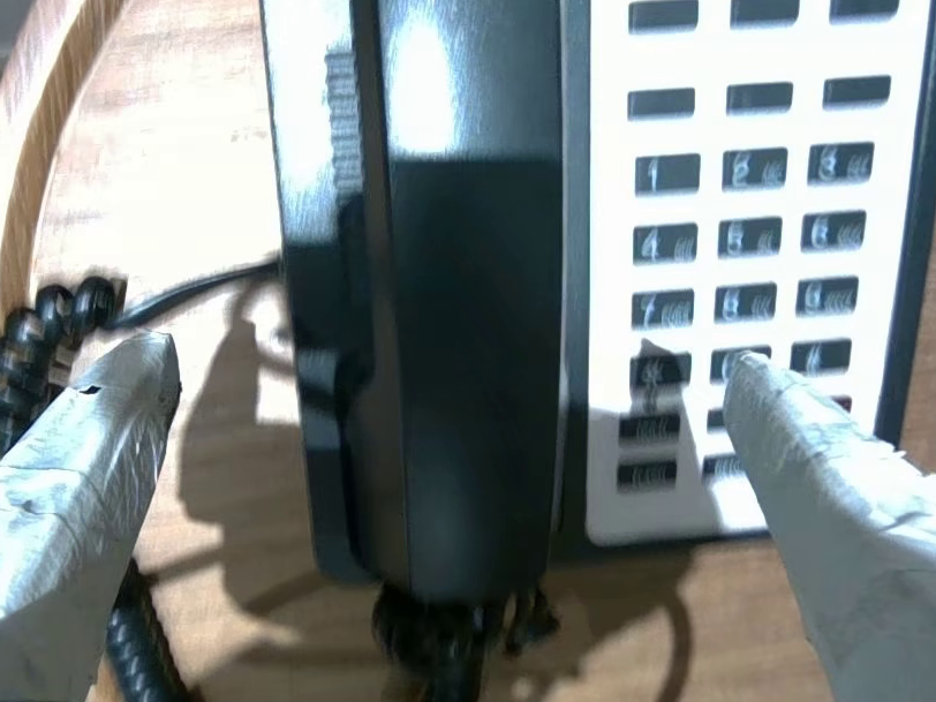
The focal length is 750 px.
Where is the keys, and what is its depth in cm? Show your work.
Position in the image: (748, 238)
Opposite edges: (719, 239), (781, 236)
Span in the image = √((781 - 719)² + (239 - 236)²) = 62 px
Real span ≈ 1.4 cm
Depth = focal length · real span / span in the image = 750 · 1.4 / 62 = 16.9 cm
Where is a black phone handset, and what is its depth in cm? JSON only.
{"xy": [450, 325], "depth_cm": 13.3}
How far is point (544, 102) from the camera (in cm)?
12.1
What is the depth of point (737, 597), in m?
0.226
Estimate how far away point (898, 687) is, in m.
0.078
